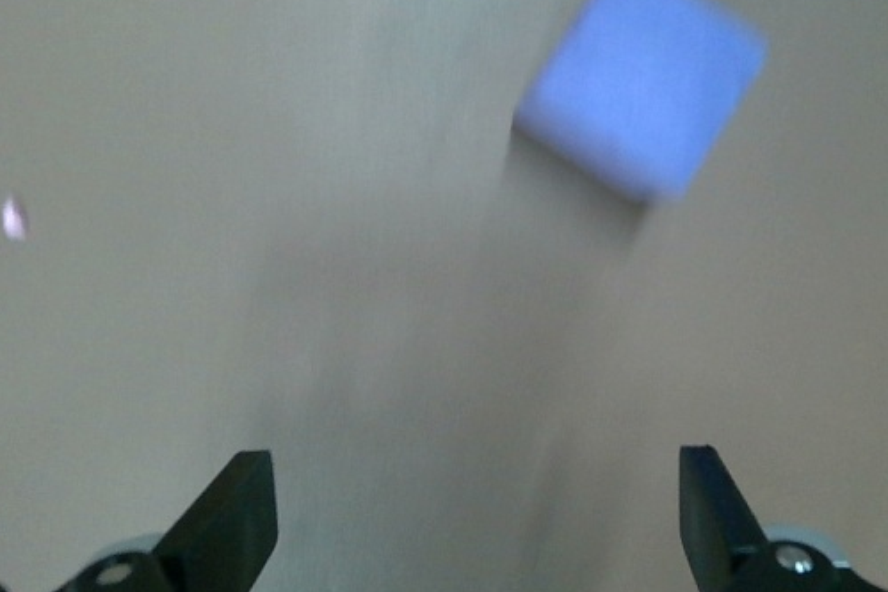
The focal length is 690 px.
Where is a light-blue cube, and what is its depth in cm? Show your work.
Location: (636, 95)
Endpoints: (569, 34), (721, 130)
Apparent span = √((721 - 569)² + (130 - 34)²) = 180 px
Actual span ≈ 6.0 cm
Distance = focal length · actual span / apparent span = 690 · 6.0 / 180 = 23.0 cm
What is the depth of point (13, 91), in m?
0.26
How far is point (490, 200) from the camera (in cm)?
28.0
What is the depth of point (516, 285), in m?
0.28
